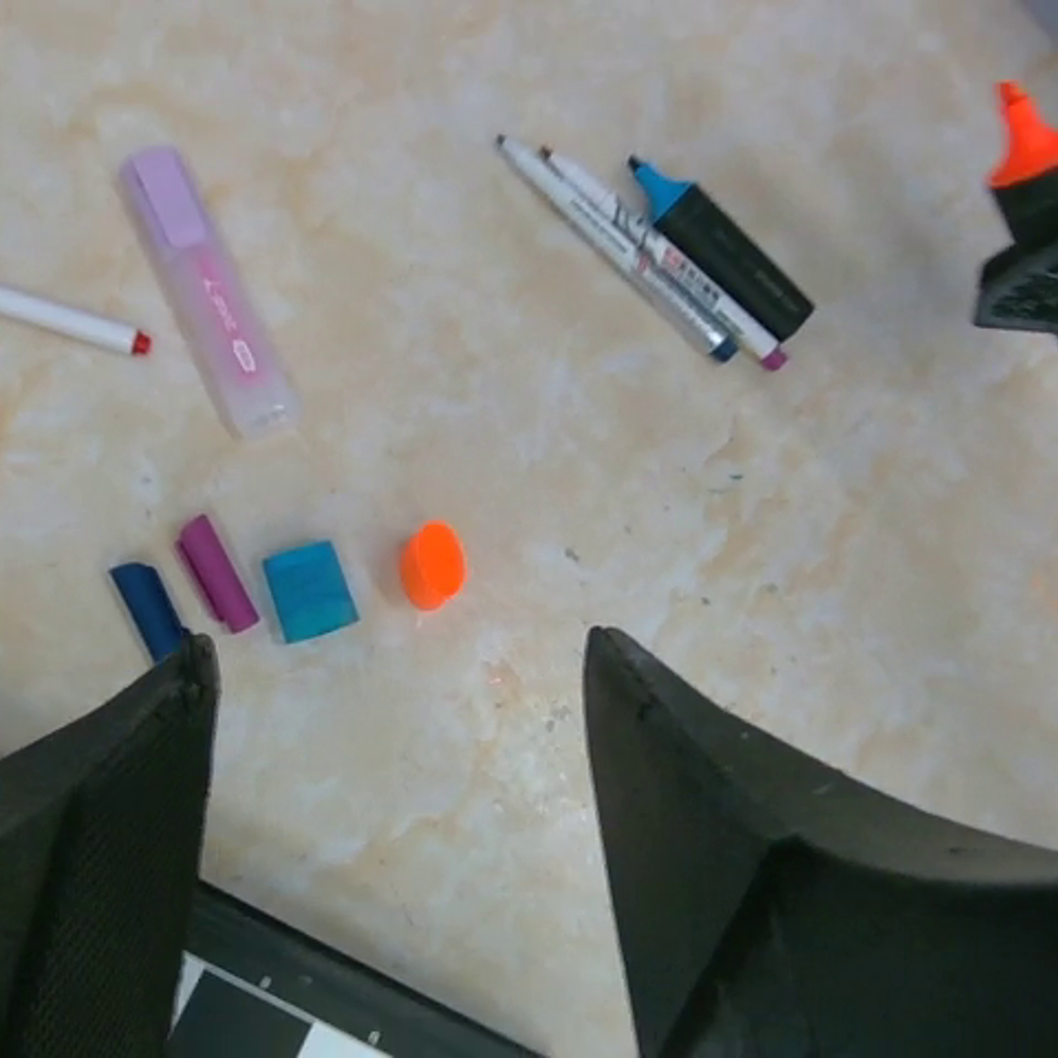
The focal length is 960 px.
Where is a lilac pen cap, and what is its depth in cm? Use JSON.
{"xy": [201, 549], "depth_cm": 32.7}
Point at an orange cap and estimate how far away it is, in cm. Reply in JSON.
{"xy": [435, 571], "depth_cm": 32.2}
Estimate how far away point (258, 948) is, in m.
0.28
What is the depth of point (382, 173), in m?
0.39
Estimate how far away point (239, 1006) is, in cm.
27.1
